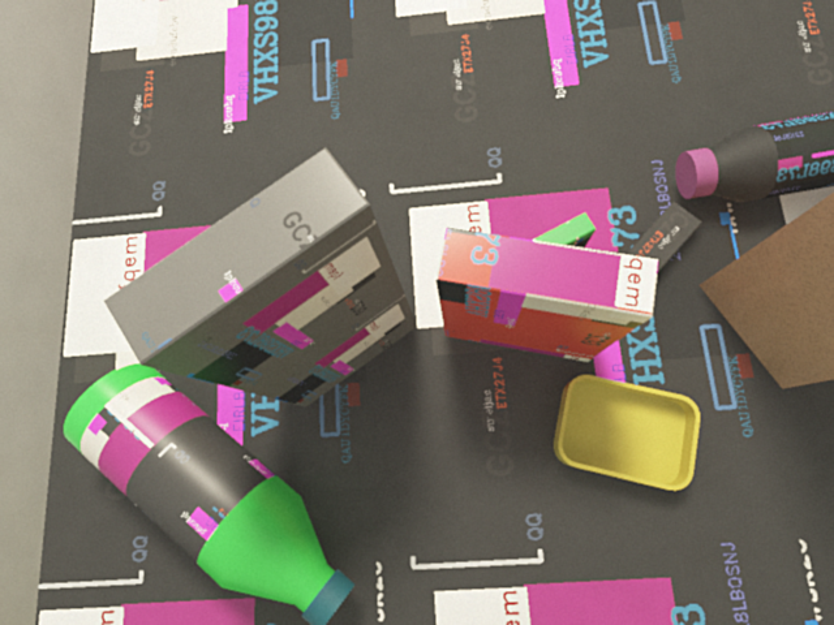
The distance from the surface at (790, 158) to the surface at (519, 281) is 9 inches.
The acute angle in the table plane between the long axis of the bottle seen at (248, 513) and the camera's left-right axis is 38 degrees.
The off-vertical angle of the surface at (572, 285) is 90 degrees.
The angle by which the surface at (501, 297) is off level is 89 degrees.
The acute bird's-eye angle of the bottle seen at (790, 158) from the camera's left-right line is 9 degrees.
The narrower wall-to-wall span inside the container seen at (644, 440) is 2 inches.
